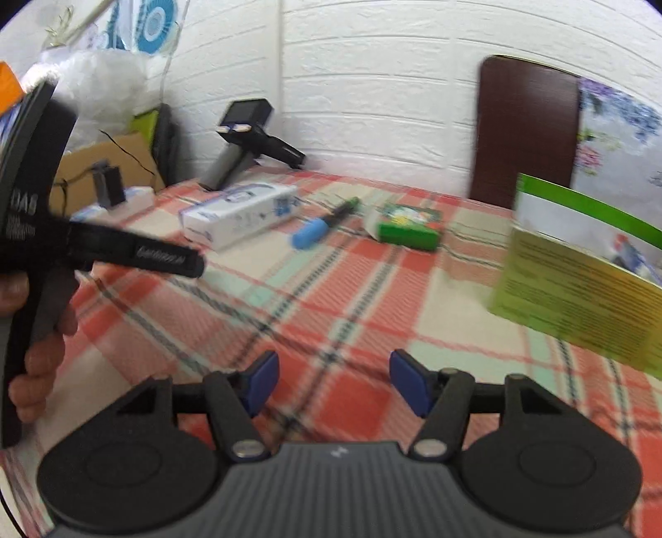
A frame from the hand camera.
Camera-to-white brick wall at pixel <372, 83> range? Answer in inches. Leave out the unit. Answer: 17.2
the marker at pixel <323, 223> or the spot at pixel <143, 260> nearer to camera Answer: spot at pixel <143, 260>
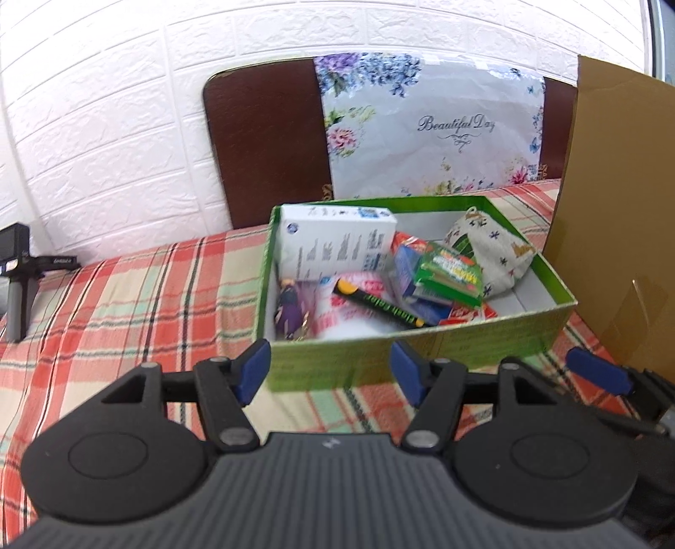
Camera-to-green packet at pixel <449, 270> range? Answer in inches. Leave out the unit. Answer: 9.9
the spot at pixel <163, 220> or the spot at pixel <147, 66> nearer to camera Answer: spot at pixel <147, 66>
